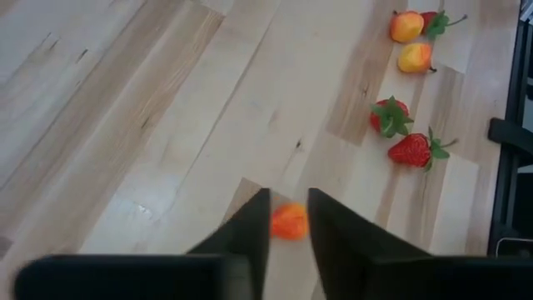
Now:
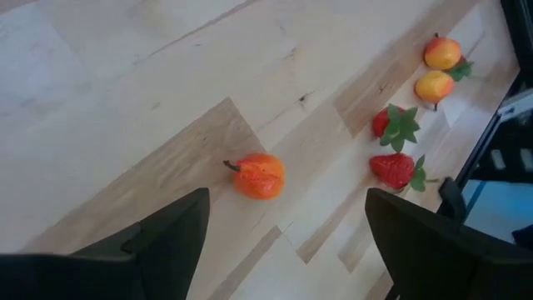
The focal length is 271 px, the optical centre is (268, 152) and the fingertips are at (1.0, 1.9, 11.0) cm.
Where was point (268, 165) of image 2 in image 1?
[290, 212]
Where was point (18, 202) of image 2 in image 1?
out of view
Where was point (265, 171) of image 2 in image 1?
[290, 217]
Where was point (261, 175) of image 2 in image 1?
[291, 221]
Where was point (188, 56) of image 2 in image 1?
[205, 166]
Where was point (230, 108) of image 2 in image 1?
[248, 183]
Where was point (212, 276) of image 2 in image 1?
out of view
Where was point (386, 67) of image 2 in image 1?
[359, 69]
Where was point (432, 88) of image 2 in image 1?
[411, 62]
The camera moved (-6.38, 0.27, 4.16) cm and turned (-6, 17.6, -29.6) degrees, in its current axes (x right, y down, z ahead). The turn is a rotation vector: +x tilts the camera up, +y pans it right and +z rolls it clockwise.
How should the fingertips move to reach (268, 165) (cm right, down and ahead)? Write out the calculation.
In image 1: (290, 212)
Lens distortion: small
Corrected for the turn = (290, 212) rotated by (6, -17.6, 29.6) degrees = (183, 167)
Shift in x = 183 - 268 = -85 px
Pixels from centre = 183 - 268 = -85 px
Depth = (focal length * move right - pixels from centre * move ahead) / shift = (271 * (-6.38) - (-85) * 4.16) / (-85) = (-1728.98 - (-353.6)) / (-85) = -1375.38 / (-85) = 16.2 cm
Right of the camera = (x - centre x) * depth / focal length = (268 - 268) * 16.2 / 271 = 0.0 cm
Down from the camera = (y - centre y) * depth / focal length = (165 - 152) * 16.2 / 271 = 0.8 cm
From the fingertips = (right, down, depth) - fingertips = (0.0, 0.8, 16.2) - (1.0, 1.9, 11.0) = (-1.0, -1.1, 5.2) cm
If I closed now, would that point be between the fingertips? no
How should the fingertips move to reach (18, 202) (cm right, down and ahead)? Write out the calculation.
In image 1: out of view, so can't triangulate
Estimated depth: about 12.1 cm
Right of the camera = (x - centre x) * depth / focal length = (18 - 268) * 12.1 / 271 = -11.2 cm
Down from the camera = (y - centre y) * depth / focal length = (202 - 152) * 12.1 / 271 = 2.2 cm
From the fingertips = (right, down, depth) - fingertips = (-11.2, 2.2, 12.1) - (1.0, 1.9, 11.0) = (-12.2, 0.3, 1.1) cm
If I closed now, would that point be between the fingertips? no
